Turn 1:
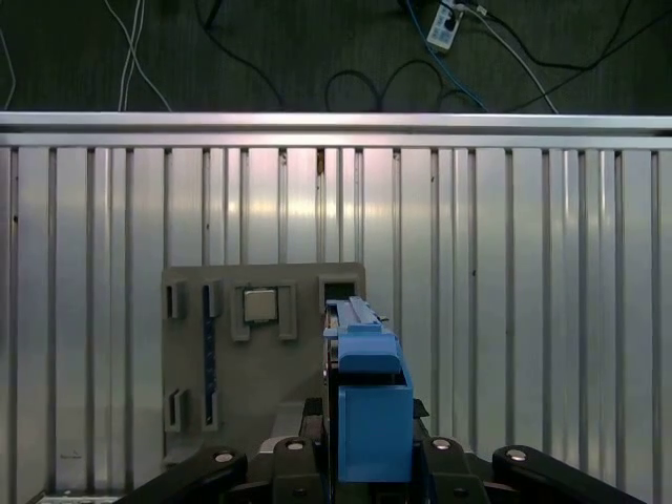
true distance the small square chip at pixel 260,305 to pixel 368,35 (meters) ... 1.142
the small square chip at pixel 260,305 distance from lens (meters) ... 0.416
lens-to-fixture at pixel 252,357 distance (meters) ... 0.424
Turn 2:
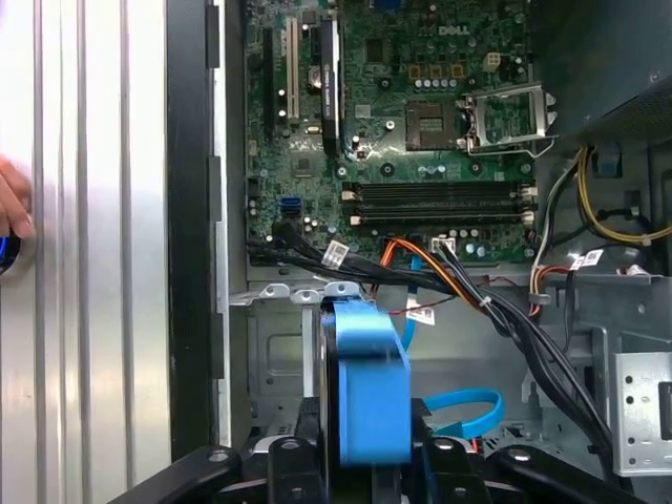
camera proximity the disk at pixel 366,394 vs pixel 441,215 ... disk at pixel 366,394
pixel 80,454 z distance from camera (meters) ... 0.367
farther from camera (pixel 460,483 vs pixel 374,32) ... pixel 374,32
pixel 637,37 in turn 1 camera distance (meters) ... 1.314
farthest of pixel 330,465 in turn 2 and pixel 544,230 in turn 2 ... pixel 544,230 in turn 2
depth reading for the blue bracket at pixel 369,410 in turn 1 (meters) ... 0.115
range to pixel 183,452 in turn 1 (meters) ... 0.399
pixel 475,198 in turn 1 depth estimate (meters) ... 0.442
